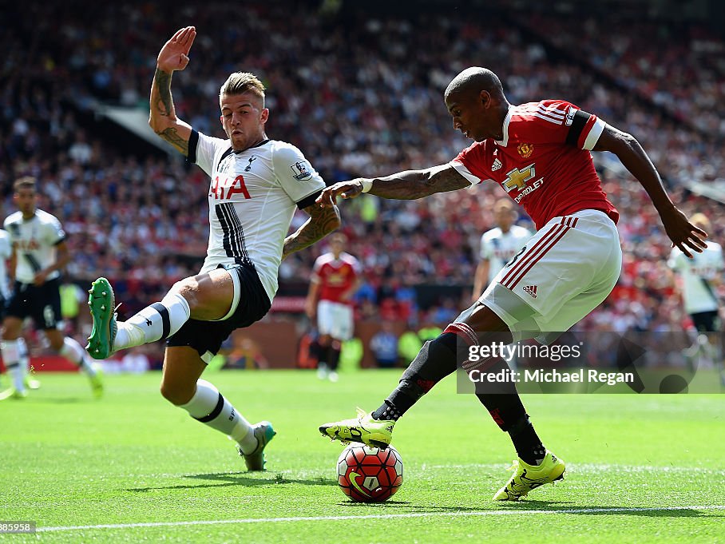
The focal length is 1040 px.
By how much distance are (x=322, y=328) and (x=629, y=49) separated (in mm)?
27184

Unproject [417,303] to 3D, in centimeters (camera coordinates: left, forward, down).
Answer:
(-139, 2642, 79)

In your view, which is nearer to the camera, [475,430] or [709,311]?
[475,430]

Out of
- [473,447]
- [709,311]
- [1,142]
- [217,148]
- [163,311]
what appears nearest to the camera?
[163,311]

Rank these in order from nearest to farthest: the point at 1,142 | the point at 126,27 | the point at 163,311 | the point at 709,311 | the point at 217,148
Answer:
the point at 163,311
the point at 217,148
the point at 709,311
the point at 1,142
the point at 126,27

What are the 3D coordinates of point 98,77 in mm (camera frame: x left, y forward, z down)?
(7931, 31300, -5856)

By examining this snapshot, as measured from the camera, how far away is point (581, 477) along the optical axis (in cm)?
659

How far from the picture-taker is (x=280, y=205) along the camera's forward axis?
6699mm

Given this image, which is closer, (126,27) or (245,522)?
(245,522)

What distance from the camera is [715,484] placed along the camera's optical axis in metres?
6.23

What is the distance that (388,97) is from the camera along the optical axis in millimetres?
36178

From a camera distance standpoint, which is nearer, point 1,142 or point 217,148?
point 217,148

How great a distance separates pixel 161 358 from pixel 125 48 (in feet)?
44.4

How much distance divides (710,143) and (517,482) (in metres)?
36.4

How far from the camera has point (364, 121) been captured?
34.7m

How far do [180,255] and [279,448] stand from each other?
54.3 feet

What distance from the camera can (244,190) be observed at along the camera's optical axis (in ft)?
21.6

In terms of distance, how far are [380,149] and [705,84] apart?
1661 cm

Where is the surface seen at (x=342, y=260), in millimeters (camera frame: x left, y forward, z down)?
(413, 21055, -227)

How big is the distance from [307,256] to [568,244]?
22490 mm

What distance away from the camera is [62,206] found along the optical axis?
86.7 ft

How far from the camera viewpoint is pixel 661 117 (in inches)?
1570

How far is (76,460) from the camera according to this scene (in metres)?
7.52
